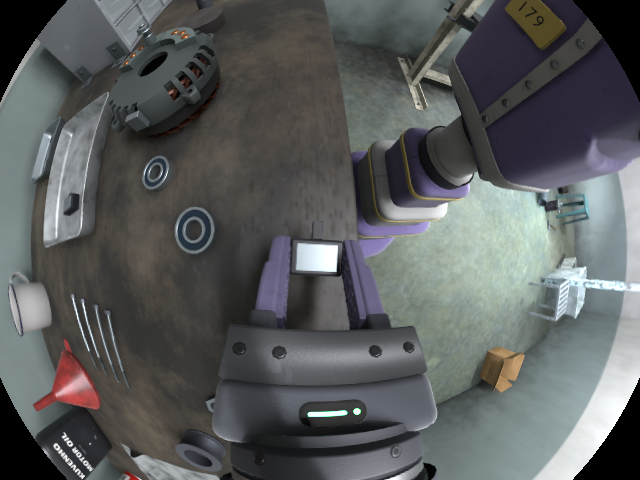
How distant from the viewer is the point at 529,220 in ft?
4.22

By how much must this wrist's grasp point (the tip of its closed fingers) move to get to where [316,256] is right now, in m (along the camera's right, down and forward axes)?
(0.000, 0.004, -0.009)

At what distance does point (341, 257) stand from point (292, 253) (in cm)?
2.9

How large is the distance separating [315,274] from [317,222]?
0.102ft

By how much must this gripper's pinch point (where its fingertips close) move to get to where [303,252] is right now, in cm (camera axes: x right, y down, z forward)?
(-0.7, 0.2, -1.0)

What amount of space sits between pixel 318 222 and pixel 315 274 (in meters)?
0.03

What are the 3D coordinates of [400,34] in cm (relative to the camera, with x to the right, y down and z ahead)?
(62.9, -160.7, 98.7)

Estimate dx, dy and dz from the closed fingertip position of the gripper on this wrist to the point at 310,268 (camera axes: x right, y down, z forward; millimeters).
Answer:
(-3, 11, -10)

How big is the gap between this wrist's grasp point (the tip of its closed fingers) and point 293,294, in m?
0.06

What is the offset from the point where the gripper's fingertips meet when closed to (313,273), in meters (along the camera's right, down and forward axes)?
(-0.001, 0.015, -0.008)

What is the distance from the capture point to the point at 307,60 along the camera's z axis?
184mm

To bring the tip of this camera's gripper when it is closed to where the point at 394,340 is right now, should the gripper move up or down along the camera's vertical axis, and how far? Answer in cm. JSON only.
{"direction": "down", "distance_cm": 3.0}

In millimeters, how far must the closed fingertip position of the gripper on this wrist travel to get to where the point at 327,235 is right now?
48

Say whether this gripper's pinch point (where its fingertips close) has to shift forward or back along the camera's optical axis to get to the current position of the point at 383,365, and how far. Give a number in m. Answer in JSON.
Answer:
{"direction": "back", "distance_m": 0.073}

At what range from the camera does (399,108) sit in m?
1.16

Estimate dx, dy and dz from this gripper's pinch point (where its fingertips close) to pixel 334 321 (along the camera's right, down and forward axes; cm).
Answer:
(1.5, 6.6, 4.4)

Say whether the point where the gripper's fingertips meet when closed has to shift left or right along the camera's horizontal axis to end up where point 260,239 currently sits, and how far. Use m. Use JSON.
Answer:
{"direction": "left", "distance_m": 0.047}

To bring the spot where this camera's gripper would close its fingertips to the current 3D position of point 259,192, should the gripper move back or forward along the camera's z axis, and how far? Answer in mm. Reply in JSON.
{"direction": "forward", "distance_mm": 42}

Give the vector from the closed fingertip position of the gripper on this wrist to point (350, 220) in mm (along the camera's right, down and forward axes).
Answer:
(29, -22, 49)

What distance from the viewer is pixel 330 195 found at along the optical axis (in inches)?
7.04
